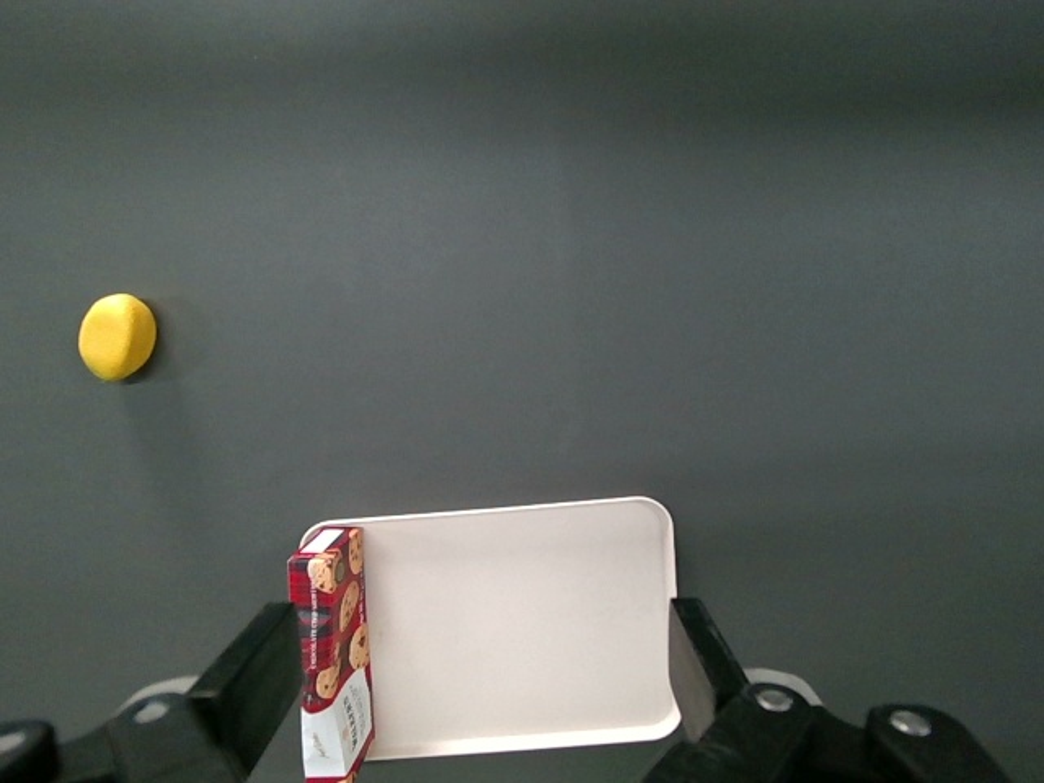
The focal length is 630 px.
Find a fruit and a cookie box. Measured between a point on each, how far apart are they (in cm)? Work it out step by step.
Fruit: at (119, 336), depth ≈ 59.2 cm
Cookie box: at (333, 653), depth ≈ 57.9 cm
Gap across the image ≈ 35.7 cm
Depth gap = 59.2 − 57.9 = 1.3 cm
Total distance = √(gap across the image² + depth gap²) = √(35.7² + 1.3²) = 35.7 cm
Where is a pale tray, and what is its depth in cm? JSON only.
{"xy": [522, 619], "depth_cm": 64.6}
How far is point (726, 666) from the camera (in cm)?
11.4
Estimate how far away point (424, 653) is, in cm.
65.4
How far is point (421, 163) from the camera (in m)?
0.600
